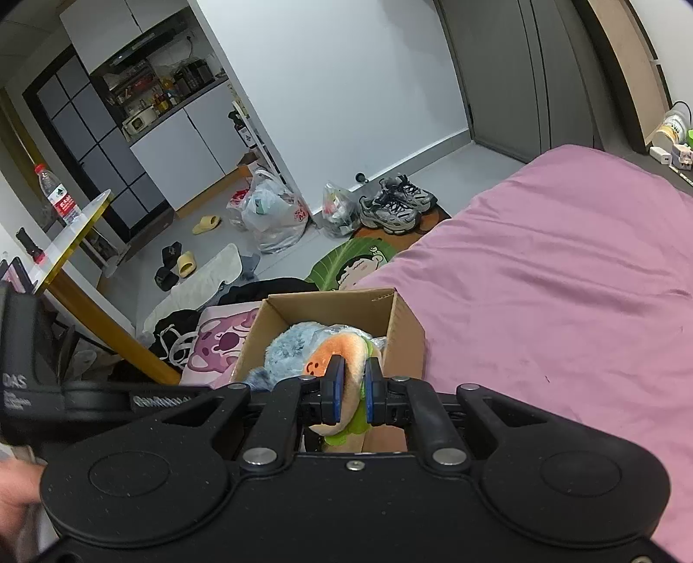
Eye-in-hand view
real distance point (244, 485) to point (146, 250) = 258 centimeters
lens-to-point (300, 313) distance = 34 centimeters
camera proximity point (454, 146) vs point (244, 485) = Point (244, 485)
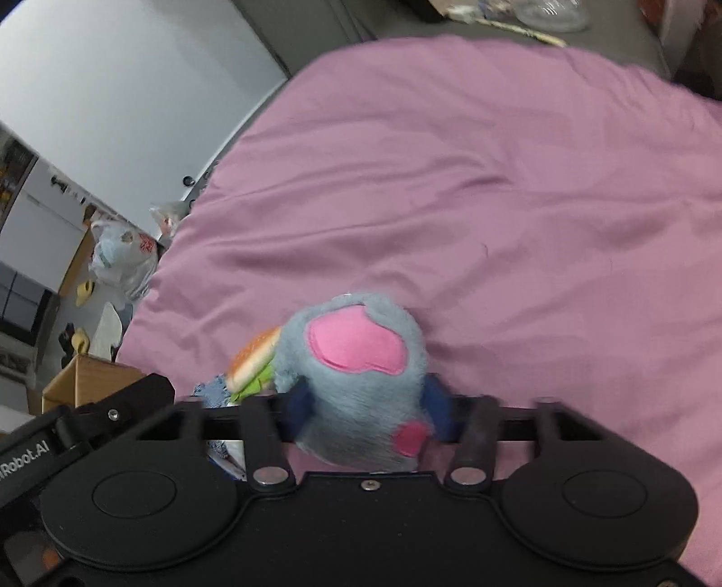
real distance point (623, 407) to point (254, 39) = 153 centimeters
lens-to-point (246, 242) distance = 28 centimeters
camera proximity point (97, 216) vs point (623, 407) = Point (623, 407)
